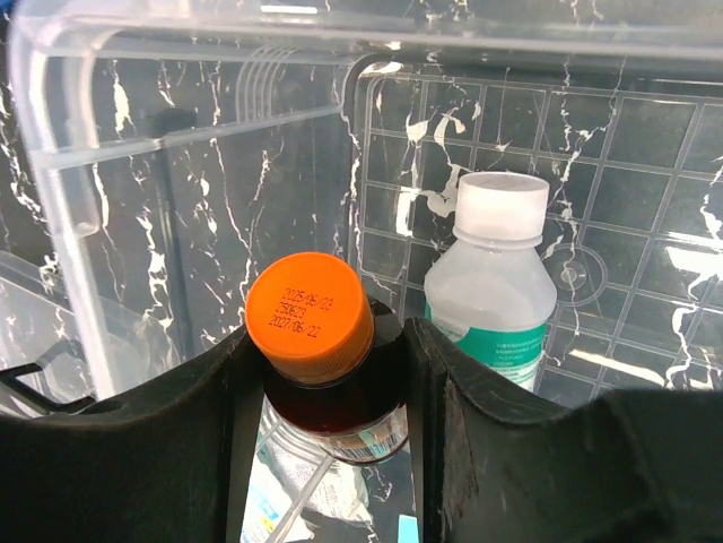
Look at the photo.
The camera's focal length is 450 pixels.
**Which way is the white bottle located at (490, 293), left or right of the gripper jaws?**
right

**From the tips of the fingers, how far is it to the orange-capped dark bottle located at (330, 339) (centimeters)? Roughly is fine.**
5

